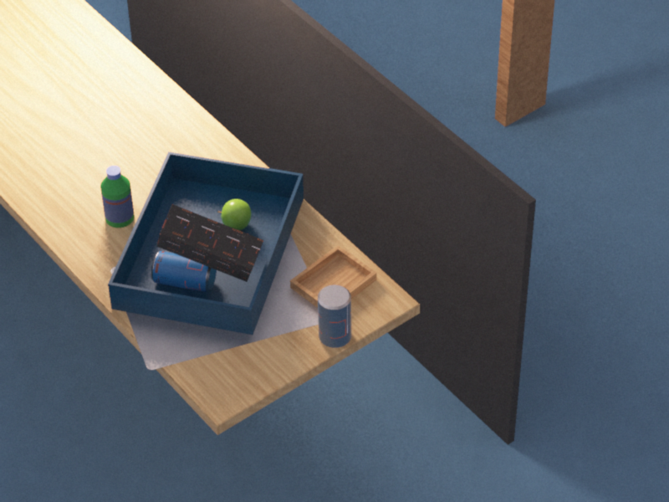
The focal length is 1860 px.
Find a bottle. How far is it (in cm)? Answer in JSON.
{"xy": [117, 198], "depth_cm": 389.9}
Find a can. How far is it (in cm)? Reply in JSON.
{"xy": [334, 316], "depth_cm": 364.7}
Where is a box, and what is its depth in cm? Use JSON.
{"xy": [209, 243], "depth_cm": 372.1}
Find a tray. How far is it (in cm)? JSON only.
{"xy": [333, 274], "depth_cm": 385.6}
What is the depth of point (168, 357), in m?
3.71
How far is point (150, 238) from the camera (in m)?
3.93
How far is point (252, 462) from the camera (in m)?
4.38
